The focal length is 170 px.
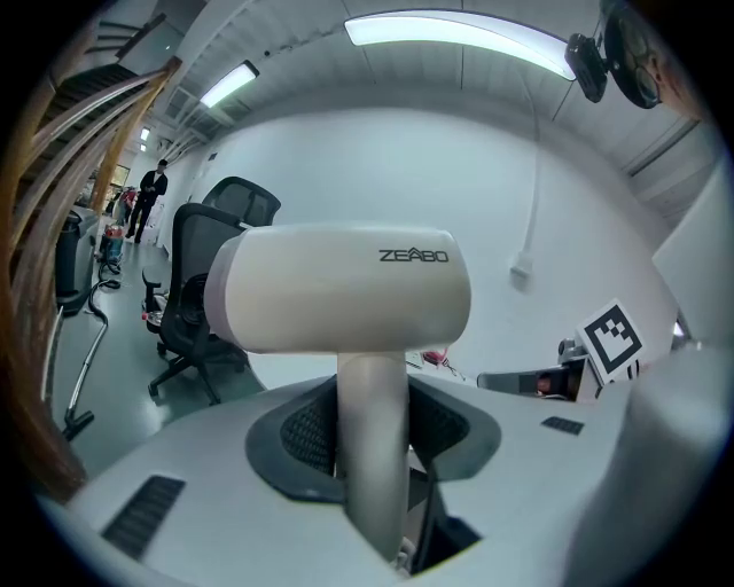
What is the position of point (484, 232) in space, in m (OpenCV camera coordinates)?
(0.549, -0.281, 0.705)

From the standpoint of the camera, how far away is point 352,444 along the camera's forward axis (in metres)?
0.079

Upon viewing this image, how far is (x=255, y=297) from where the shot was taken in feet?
0.266

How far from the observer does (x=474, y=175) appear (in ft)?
2.373

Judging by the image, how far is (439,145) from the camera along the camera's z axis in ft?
2.565

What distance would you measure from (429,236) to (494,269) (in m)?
0.805

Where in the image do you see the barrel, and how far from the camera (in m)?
[343,302], 0.082 m

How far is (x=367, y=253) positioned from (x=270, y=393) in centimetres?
9.0

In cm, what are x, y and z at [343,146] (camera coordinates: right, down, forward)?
(-16.7, -98.7, 96.3)

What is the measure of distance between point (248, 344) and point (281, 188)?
139.5 centimetres

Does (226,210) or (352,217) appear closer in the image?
(226,210)

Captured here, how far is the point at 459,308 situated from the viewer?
8.7 centimetres

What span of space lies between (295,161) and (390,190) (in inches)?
33.18

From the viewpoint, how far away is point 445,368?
0.676 metres

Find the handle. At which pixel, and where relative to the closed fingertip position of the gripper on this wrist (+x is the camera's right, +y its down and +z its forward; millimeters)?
(373, 448), offset (-5, 34, -34)

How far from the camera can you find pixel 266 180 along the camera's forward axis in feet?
3.777

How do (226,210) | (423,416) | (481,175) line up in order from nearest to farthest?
(423,416) → (226,210) → (481,175)

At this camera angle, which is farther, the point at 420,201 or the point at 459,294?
the point at 420,201

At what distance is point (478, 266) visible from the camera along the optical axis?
70.8 cm
